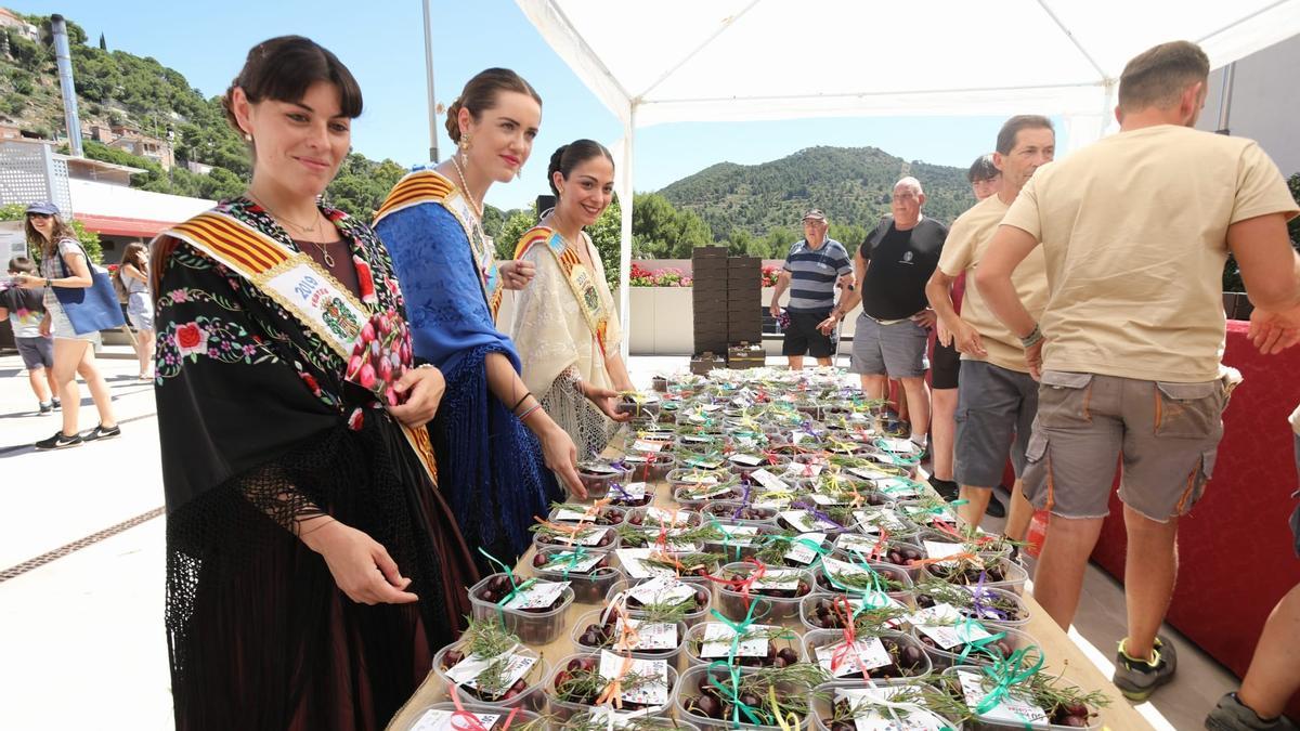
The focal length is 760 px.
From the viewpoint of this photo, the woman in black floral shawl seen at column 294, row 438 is 1066 mm away.
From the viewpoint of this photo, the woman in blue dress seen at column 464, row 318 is 1474 mm away.
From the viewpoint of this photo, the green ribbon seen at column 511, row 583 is 1141 mm away.
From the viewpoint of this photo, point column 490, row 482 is 1547 mm away.
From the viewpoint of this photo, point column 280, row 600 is 1142 mm away.
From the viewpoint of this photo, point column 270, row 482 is 1052 mm away.
